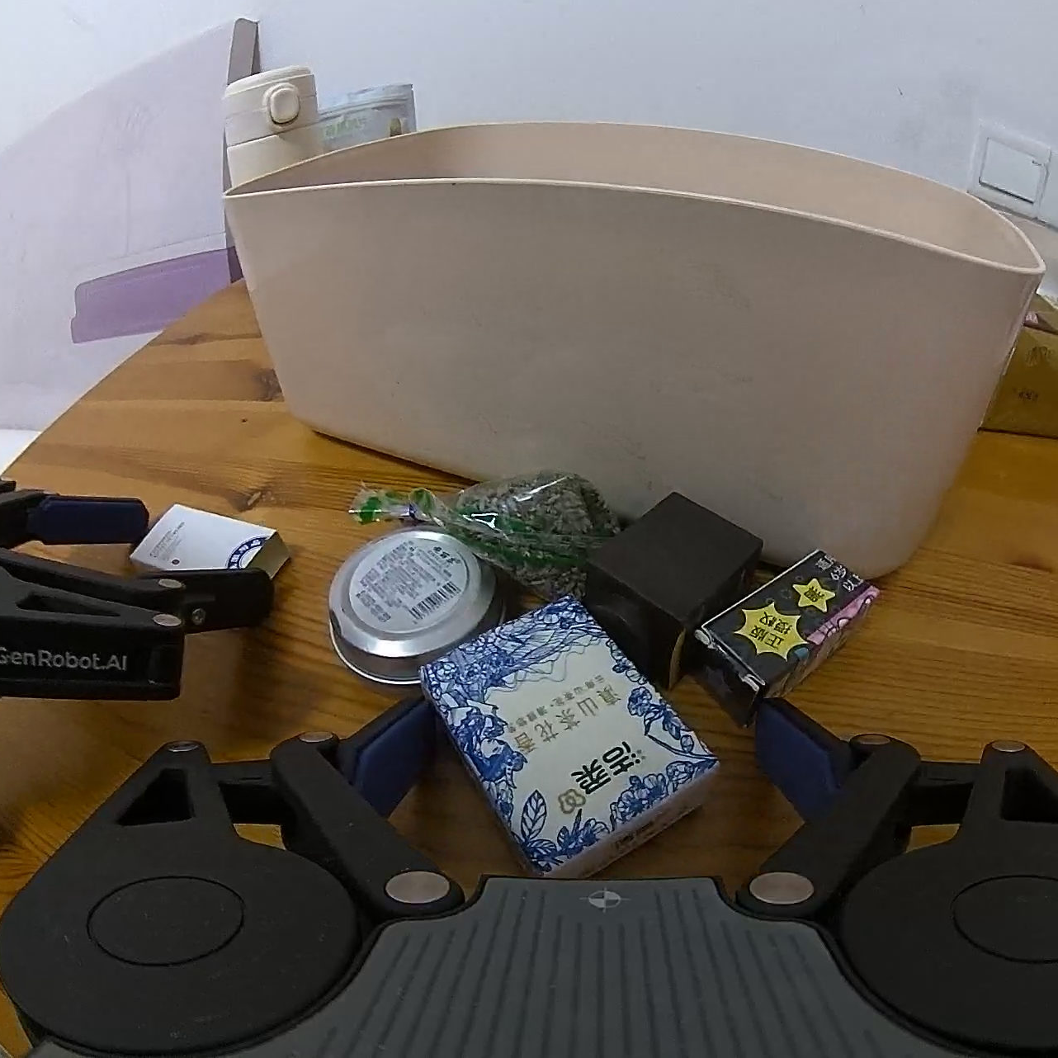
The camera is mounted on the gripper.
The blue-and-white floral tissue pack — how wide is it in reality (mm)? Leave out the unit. 45
